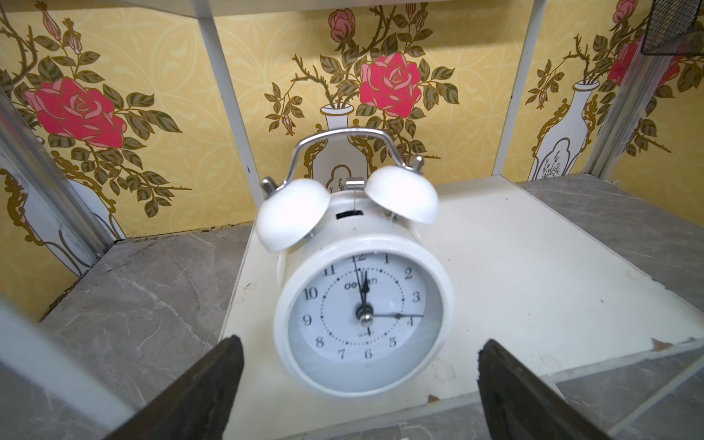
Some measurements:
Input: How far does the hand have to reach forward to get level with the round twin-bell clock? No need to be exact.
Output: around 1 cm
